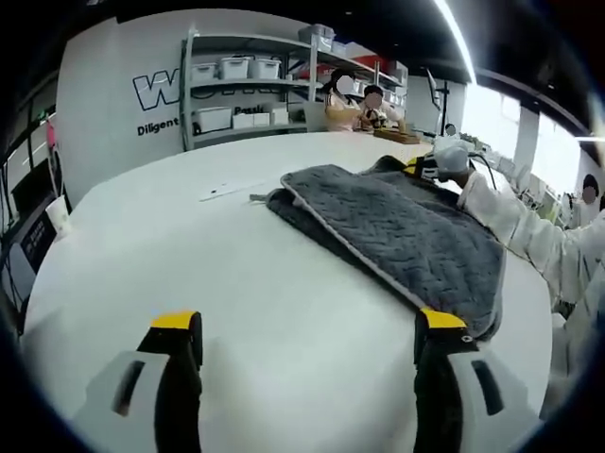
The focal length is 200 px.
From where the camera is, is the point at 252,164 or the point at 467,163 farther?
the point at 252,164

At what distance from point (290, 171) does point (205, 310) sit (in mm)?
371

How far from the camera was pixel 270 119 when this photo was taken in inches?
90.60

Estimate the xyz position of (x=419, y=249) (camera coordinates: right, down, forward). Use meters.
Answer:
(0.119, 0.024, 0.185)

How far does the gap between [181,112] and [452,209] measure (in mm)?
2640

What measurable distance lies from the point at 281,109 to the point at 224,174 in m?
2.318

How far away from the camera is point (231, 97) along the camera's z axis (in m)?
2.078

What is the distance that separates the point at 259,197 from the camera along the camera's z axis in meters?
0.323

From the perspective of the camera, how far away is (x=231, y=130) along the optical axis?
6.086 feet

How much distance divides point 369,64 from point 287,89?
2490mm

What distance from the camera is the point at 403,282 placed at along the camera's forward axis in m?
0.158

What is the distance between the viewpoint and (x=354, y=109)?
137.0 cm

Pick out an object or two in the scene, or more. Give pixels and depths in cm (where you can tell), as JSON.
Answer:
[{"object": "thin pale strip", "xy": [227, 189], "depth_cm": 35.9}, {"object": "grey quilted towel", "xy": [397, 231], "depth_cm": 20.7}, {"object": "white sleeve", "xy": [534, 236]}, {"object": "white table", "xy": [236, 274], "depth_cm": 18.3}]

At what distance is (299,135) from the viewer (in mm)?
1009

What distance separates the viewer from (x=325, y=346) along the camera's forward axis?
0.413 ft

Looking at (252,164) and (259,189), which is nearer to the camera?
(259,189)

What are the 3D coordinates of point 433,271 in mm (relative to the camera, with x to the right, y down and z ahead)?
(123, 43, 162)

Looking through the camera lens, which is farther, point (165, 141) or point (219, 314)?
point (165, 141)
